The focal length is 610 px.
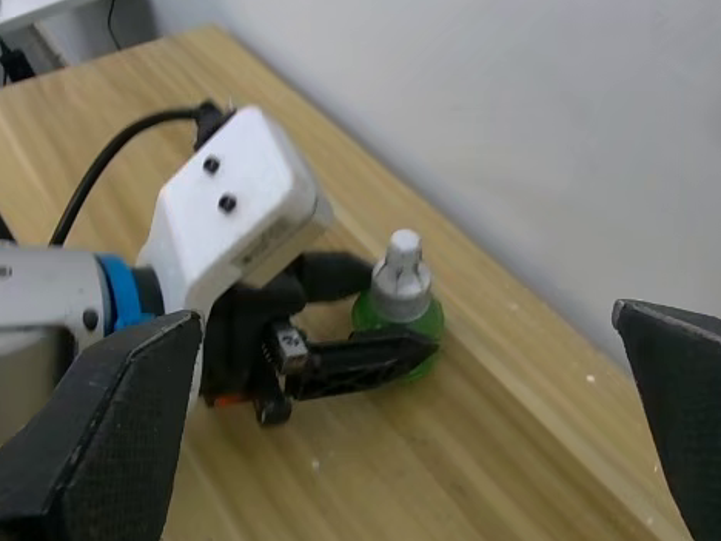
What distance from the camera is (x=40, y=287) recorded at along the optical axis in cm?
18.5

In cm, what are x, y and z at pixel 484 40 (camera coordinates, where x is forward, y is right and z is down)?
(30.8, 6.4, -11.8)

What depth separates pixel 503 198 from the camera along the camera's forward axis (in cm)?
35.0

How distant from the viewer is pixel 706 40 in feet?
0.69

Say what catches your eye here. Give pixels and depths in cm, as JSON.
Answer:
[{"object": "bottle", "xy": [399, 307], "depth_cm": 27.1}]

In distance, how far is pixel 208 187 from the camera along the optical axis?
19.3 cm

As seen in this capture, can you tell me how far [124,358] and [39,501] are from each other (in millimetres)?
23

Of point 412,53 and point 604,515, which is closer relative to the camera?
point 604,515

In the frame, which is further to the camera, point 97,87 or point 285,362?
point 97,87

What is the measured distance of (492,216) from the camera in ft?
1.20

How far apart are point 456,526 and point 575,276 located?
0.15 m

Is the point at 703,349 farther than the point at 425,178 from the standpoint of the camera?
No

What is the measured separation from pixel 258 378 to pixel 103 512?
173mm

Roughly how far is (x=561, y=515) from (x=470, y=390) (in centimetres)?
6.4

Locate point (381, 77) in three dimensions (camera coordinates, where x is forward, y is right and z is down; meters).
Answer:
(0.404, 0.014, -0.130)

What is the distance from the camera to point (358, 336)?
26.1 cm

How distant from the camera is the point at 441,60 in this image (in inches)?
13.53

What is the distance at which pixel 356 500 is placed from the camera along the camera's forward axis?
0.793ft
